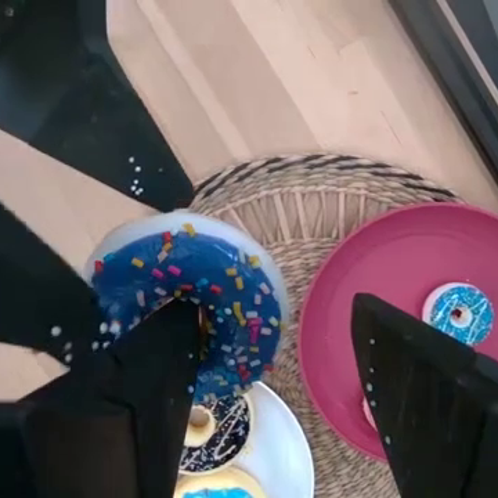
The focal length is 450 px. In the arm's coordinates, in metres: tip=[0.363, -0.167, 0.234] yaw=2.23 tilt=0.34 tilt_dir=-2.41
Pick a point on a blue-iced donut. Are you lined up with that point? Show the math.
Blue-iced donut: pixel (173, 256)
Going straight down, the gripper lands at: (277, 323)
Error right in the image ≈ -0.023 m
Error up in the image ≈ 0.016 m
Image right, in the arm's axes = (cos(yaw), sin(yaw)) = (cos(2.23), sin(2.23)) = (-0.612, 0.790)
Image up, in the arm's axes = (-sin(yaw), cos(yaw)) = (-0.790, -0.612)
Move = error right × image right + error up × image up = -0.023 × (-0.612, 0.790) + 0.016 × (-0.790, -0.612) = (0.001, -0.028) m
Goal = tip + move = (0.363, -0.167) + (0.001, -0.028) = (0.364, -0.195) m
Length of the move = √(0.001² + (-0.028)²) = 0.028 m
Lined up (within 0.02 m)? 0.028 ≥ 0.02, so no
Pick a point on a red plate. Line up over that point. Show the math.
Red plate: pixel (435, 244)
Going straight down, the gripper lands at: (277, 323)
Error right in the image ≈ 0.132 m
Error up in the image ≈ 0.018 m
Image right, in the arm's axes = (cos(yaw), sin(yaw)) = (cos(2.23), sin(2.23)) = (-0.612, 0.790)
Image up, in the arm's axes = (-sin(yaw), cos(yaw)) = (-0.790, -0.612)
Move = error right × image right + error up × image up = 0.132 × (-0.612, 0.790) + 0.018 × (-0.790, -0.612) = (-0.095, 0.093) m
Goal = tip + move = (0.363, -0.167) + (-0.095, 0.093) = (0.268, -0.074) m
Length of the move = √((-0.095)² + 0.093²) = 0.133 m
Lined up already (within 0.02 m)? 0.133 ≥ 0.02, so no
